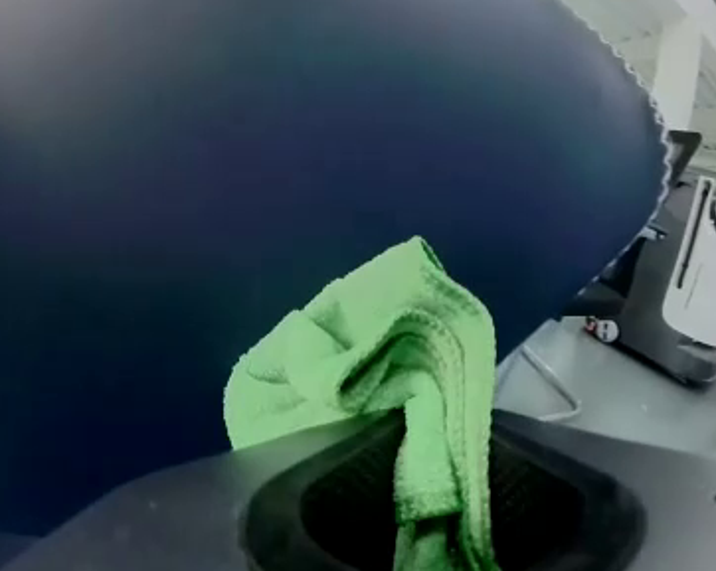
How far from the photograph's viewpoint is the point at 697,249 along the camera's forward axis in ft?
2.81

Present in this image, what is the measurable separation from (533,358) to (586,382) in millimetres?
251

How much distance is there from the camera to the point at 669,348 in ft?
3.21

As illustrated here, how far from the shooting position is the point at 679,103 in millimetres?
1089

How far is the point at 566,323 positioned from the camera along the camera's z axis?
60.66 inches

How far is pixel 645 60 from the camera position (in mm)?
1600

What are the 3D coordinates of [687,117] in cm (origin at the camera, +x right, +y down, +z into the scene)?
(222.7, -118.3, 110.1)

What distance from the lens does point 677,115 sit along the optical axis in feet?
3.69

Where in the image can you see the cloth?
[382,356]

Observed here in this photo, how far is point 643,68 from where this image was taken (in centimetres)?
192.2

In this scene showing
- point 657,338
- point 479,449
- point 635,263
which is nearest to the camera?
point 479,449

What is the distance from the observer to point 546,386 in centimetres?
95.3

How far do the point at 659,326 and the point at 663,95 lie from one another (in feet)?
5.63

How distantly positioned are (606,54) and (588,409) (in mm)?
1165

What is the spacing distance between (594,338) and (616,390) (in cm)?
54.2

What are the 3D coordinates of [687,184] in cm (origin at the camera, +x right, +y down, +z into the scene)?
(158.7, -49.0, 86.7)

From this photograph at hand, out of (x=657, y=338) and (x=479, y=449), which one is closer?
(x=479, y=449)
